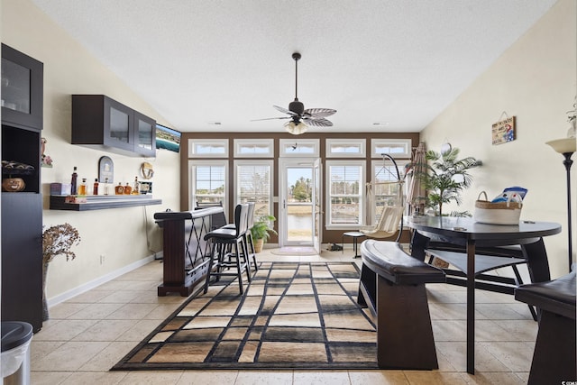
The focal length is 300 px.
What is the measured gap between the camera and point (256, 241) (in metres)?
5.80

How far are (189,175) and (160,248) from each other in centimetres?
177

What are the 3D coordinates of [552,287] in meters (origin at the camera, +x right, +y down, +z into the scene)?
(1.34, 0.48, 1.52)

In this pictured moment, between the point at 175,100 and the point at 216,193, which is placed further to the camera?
the point at 216,193

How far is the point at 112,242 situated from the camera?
13.4 feet

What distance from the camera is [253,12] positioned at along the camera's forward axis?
3.00m

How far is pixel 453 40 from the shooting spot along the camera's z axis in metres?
3.33

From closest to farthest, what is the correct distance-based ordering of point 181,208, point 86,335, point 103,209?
1. point 86,335
2. point 103,209
3. point 181,208

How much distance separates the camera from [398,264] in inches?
79.2

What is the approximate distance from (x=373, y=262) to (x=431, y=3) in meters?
2.52

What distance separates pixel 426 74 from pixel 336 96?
4.24 feet

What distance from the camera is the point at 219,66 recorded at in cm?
394

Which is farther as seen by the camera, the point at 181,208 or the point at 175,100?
the point at 181,208

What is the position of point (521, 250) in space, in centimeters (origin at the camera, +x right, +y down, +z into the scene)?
(203, 50, 261)

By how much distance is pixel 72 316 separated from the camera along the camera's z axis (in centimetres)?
287

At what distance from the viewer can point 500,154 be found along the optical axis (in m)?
3.73

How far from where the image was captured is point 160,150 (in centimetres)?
545

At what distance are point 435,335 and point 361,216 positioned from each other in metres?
3.98

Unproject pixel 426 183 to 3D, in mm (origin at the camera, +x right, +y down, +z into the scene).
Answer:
(2073, -135, 4488)

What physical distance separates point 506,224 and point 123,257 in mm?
4547

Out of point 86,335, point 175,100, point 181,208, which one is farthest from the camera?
point 181,208

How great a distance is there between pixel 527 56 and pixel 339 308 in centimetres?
335

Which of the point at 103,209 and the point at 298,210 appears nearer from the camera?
the point at 103,209
